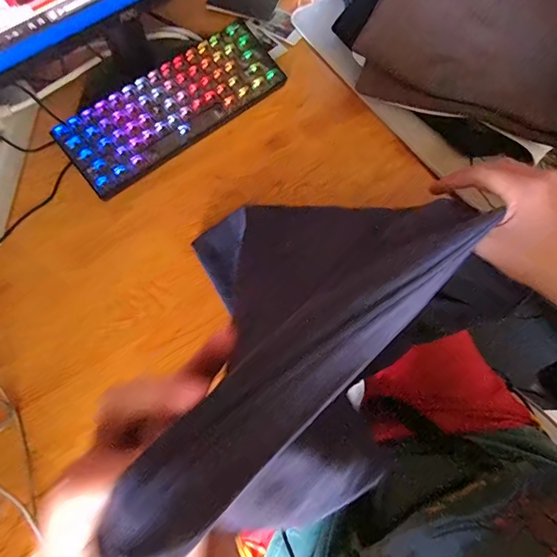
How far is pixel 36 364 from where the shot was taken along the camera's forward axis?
0.392 meters

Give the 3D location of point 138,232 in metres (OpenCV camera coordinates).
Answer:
(-0.165, -0.055, 0.441)

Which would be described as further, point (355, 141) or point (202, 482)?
point (355, 141)

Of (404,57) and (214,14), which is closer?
(404,57)

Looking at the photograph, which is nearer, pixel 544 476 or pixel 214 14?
pixel 544 476

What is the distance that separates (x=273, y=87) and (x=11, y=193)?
356 millimetres

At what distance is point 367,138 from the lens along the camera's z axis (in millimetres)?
493

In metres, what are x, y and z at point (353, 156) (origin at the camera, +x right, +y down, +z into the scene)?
(0.097, -0.159, 0.485)

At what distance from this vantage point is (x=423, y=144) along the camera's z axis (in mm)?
483

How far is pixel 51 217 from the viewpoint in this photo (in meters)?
0.451

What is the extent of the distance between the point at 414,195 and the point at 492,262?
16.3 cm

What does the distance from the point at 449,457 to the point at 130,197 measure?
51.2cm

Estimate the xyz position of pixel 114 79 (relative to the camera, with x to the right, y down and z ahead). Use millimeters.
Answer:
(-223, -270, 507)

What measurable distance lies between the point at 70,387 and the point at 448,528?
0.375m

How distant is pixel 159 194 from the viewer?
1.485ft

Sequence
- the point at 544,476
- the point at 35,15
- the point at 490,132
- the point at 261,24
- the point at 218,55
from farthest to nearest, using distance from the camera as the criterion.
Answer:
1. the point at 261,24
2. the point at 218,55
3. the point at 490,132
4. the point at 35,15
5. the point at 544,476

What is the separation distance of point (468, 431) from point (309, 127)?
18.18 inches

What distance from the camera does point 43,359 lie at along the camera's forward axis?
394 mm

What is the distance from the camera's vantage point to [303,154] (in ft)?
1.596

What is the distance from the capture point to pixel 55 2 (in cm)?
36.9

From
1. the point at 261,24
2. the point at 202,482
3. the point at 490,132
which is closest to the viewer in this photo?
the point at 202,482

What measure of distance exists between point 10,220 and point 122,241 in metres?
0.145

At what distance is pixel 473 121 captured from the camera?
44.2cm
